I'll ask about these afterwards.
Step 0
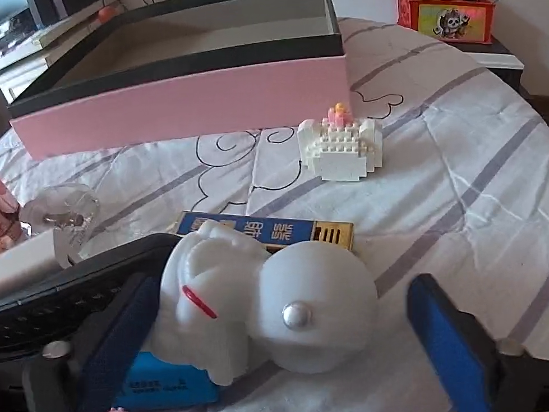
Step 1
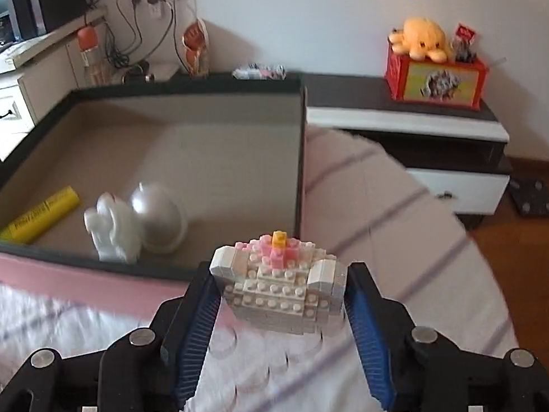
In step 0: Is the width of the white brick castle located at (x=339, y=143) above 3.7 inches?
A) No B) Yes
A) No
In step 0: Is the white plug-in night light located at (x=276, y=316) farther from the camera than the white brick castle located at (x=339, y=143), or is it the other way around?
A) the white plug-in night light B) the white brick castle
B) the white brick castle
